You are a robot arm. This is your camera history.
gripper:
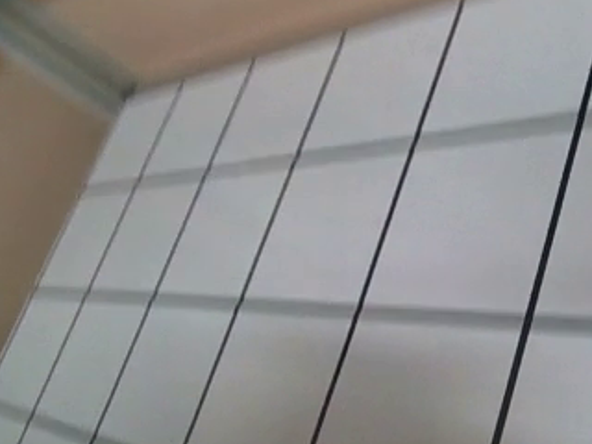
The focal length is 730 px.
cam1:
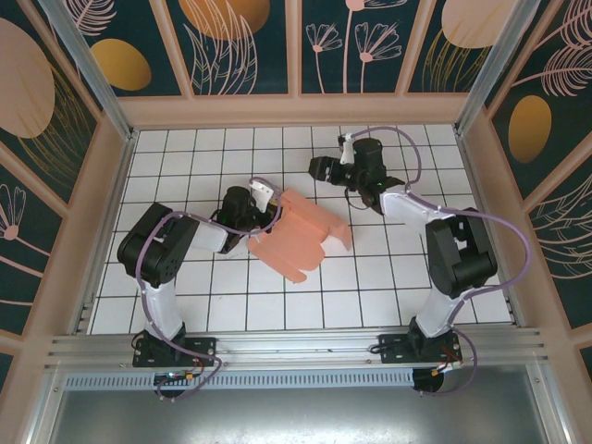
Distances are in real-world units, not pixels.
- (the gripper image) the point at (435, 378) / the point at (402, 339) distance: 0.03 meters
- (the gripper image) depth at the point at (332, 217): 0.42 meters
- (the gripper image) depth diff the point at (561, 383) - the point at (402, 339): -0.07 meters
